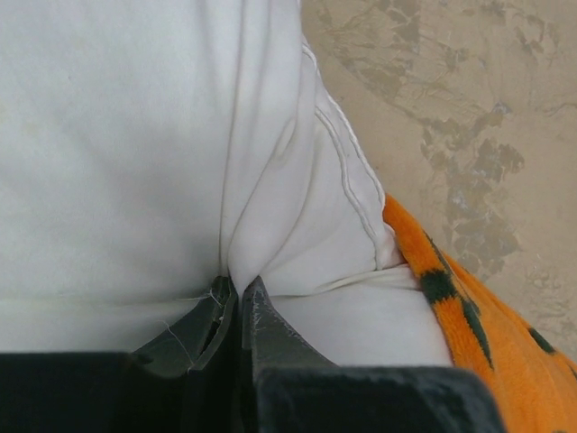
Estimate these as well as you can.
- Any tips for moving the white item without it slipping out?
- Keep a firm pinch on the bunched fabric and lift slowly so it doesn't slide or snag.
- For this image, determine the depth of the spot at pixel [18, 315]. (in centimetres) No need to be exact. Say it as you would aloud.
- Fifteen centimetres.
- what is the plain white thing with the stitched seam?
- a piece of white cloth
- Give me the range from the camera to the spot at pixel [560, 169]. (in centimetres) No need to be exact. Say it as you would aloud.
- Forty-three centimetres.
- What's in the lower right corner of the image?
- It's a fuzzy orange fabric with dark spots, maybe a towel or blanket.
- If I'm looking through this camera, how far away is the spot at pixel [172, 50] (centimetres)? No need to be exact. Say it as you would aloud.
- Sixteen centimetres.
